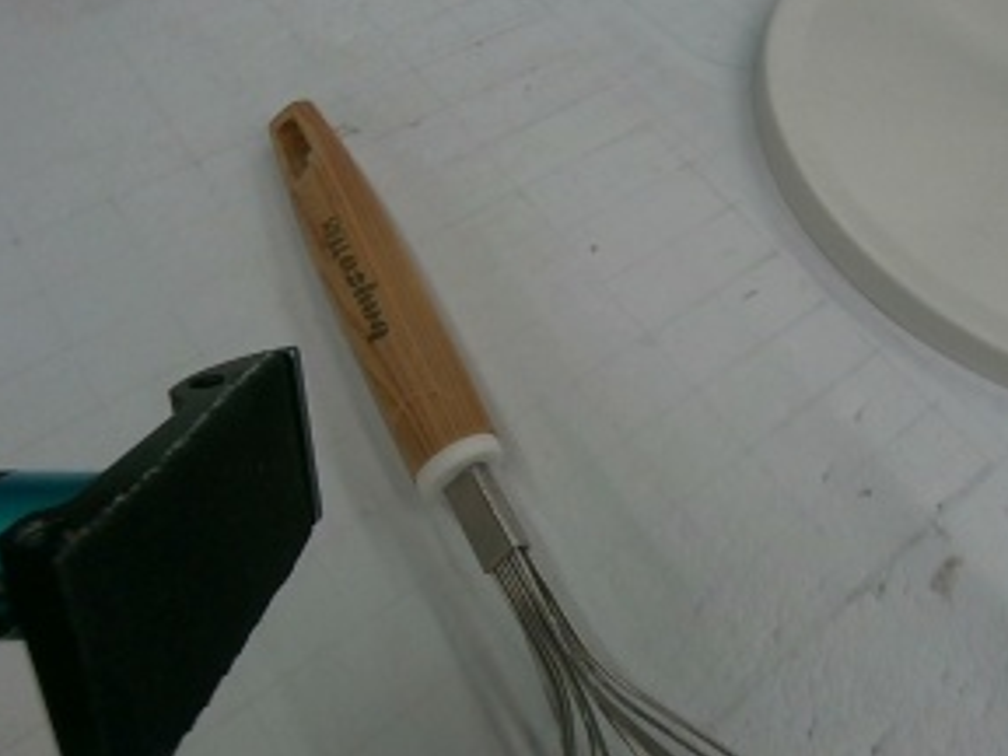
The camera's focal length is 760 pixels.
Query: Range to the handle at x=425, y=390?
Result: 0.156 m
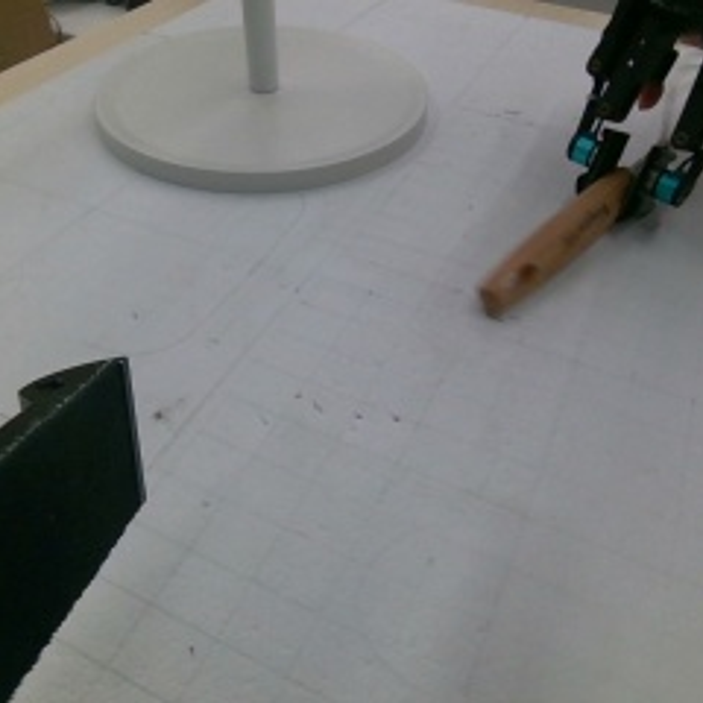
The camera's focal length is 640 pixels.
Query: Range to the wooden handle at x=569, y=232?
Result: 0.302 m
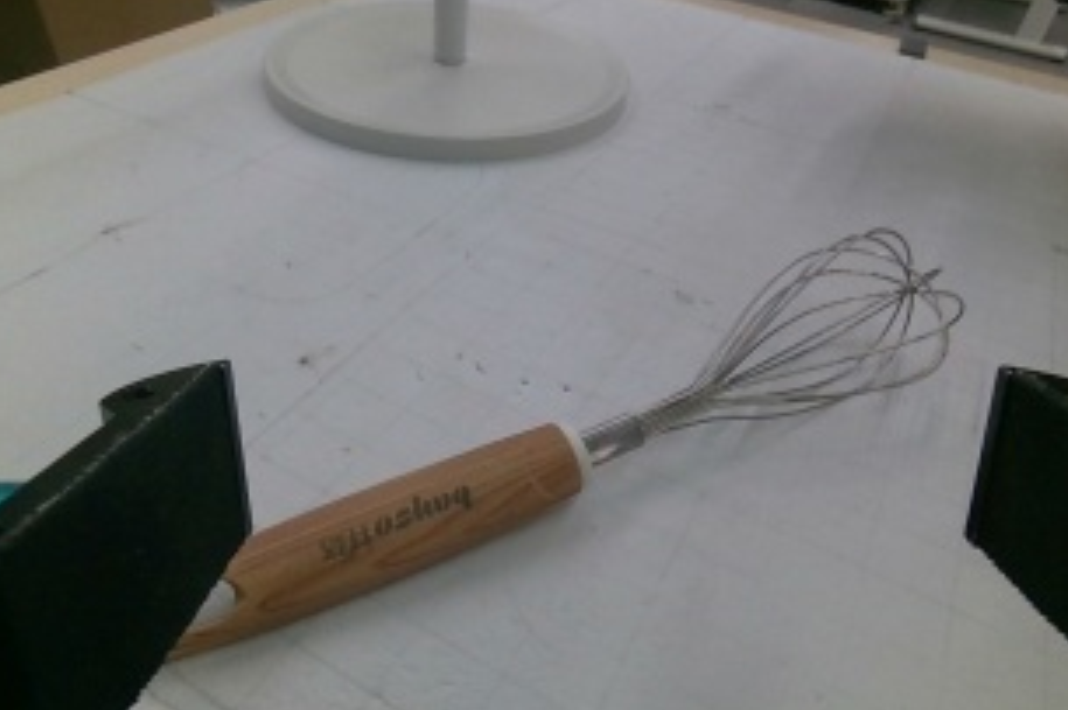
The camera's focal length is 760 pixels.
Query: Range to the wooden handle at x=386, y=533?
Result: 0.192 m
